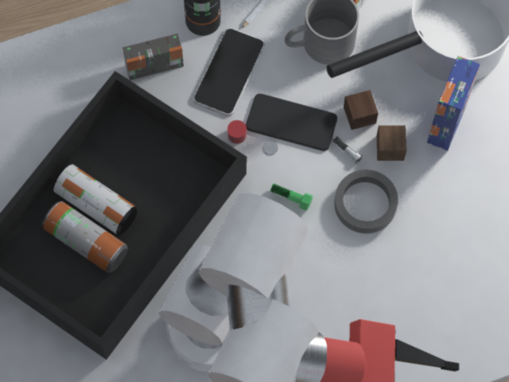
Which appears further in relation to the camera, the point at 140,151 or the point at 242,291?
the point at 140,151

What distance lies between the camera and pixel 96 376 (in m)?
2.406

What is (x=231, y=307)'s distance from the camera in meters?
1.946

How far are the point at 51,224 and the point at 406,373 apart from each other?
602mm

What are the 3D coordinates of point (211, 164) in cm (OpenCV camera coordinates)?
(-7.1, -4.3, 253.0)

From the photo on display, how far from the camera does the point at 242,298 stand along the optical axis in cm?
193.3

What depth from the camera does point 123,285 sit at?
2.456 metres

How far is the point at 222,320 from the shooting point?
7.259ft

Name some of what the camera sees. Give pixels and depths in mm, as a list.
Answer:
- cylinder (236,131): 2526 mm

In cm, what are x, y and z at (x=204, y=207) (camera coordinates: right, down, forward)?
(-7.8, 2.5, 242.7)

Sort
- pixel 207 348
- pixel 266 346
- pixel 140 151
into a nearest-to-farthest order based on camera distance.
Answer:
pixel 266 346, pixel 207 348, pixel 140 151

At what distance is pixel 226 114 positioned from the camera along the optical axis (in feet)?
8.396

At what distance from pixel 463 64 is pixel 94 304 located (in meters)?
0.689

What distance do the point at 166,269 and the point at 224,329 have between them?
23.3cm

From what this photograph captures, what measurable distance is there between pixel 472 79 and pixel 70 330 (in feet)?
2.406

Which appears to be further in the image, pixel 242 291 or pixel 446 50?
pixel 446 50

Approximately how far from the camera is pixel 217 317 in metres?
2.205

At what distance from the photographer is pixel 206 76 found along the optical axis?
258.1 cm
